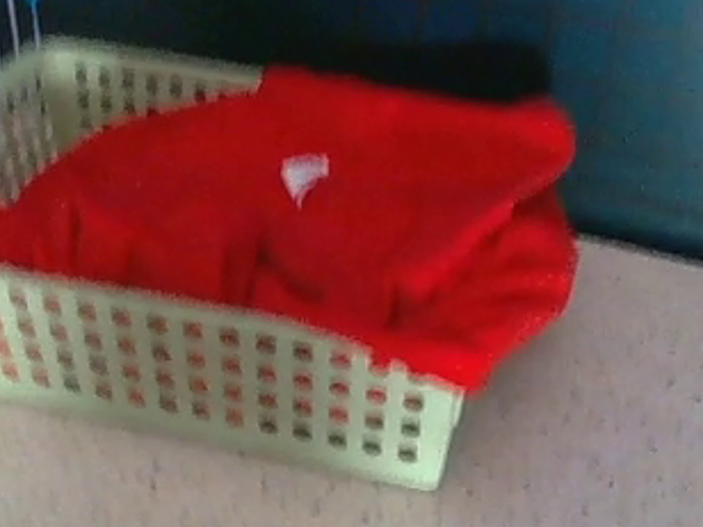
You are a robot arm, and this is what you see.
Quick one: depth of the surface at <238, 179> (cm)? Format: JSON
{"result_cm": 46.2}
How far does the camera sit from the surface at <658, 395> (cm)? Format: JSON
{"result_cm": 43.4}
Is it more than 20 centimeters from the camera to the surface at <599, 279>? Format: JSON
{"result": true}
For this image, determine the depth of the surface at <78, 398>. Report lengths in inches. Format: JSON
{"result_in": 15.5}
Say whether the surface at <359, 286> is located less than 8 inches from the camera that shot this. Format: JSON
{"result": false}
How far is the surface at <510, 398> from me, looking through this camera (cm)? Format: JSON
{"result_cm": 42.9}
